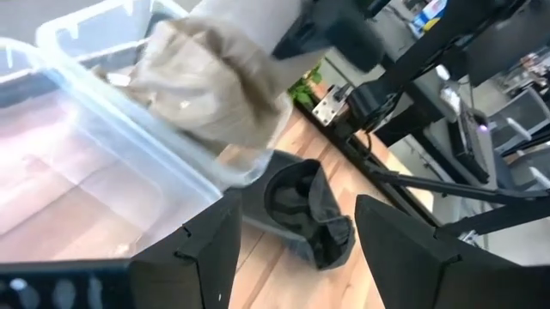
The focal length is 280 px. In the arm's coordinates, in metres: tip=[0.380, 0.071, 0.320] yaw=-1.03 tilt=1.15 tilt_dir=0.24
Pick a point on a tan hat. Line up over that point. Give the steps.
Tan hat: at (215, 81)
Where the gripper would land: below the image
Error right in the image: about -0.020 m
Error up in the image: about 0.201 m
Image right, in the arm's axes = (cos(yaw), sin(yaw)) = (cos(-1.03), sin(-1.03)) = (0.515, -0.857)
Image up, in the arm's axes = (-sin(yaw), cos(yaw)) = (0.857, 0.515)
Move = error right * image right + error up * image up = -0.020 * (0.515, -0.857) + 0.201 * (0.857, 0.515) = (0.162, 0.121) m
New position = tip + move = (0.380, 0.071) + (0.162, 0.121) = (0.542, 0.192) m
Length of the move = sqrt(0.162^2 + 0.121^2) = 0.202 m
Lined up already (within 0.02 m)? 0.202 >= 0.02, so no
